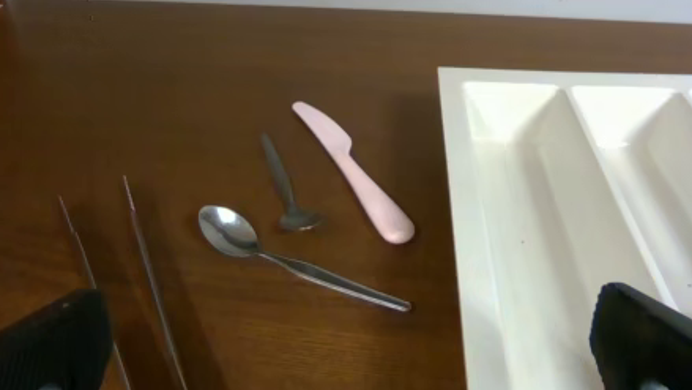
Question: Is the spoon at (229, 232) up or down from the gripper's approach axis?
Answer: down

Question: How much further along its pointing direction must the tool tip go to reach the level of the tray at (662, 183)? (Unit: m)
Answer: about 0.239 m

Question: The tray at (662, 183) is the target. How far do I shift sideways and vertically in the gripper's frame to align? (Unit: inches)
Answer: right by 8.6 in; down by 4.7 in

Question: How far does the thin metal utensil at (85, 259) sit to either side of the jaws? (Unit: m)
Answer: left by 0.165 m

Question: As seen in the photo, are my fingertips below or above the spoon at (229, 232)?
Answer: below

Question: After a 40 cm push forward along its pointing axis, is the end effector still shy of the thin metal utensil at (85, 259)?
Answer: no

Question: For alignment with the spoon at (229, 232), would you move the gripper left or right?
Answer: left

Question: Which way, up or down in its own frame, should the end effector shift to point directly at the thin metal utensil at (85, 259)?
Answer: down

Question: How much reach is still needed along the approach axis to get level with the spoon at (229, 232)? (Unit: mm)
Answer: about 195 mm

